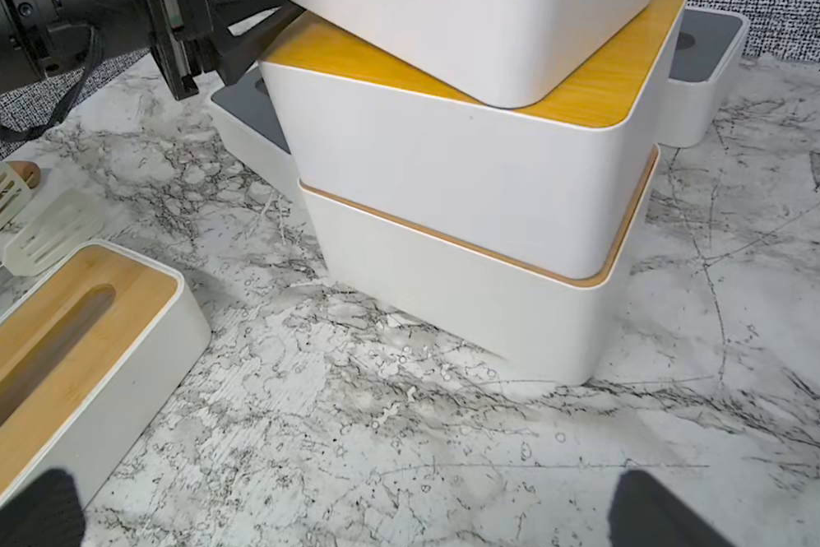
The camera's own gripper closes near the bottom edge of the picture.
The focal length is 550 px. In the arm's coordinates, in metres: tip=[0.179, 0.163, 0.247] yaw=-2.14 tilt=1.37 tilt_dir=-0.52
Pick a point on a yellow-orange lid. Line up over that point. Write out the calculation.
Yellow-orange lid: at (590, 99)
Where the gripper would land: below the image
Error right in the image ≈ 0.095 m
Error up in the image ≈ 0.170 m
Image right, in the arm's axes = (cos(yaw), sin(yaw)) = (cos(-2.14), sin(-2.14)) = (-0.539, -0.842)
Image up, in the arm's axes = (-sin(yaw), cos(yaw)) = (0.842, -0.539)
Move = error right · image right + error up · image up = 0.095 · (-0.539, -0.842) + 0.170 · (0.842, -0.539) = (0.092, -0.172) m
Goal = tip + move = (0.179, 0.163) + (0.092, -0.172) = (0.271, -0.009) m
Length of the move = √(0.092² + (-0.172)²) = 0.195 m
Lined up to begin with (within 0.02 m)? 0.195 ≥ 0.02, so no
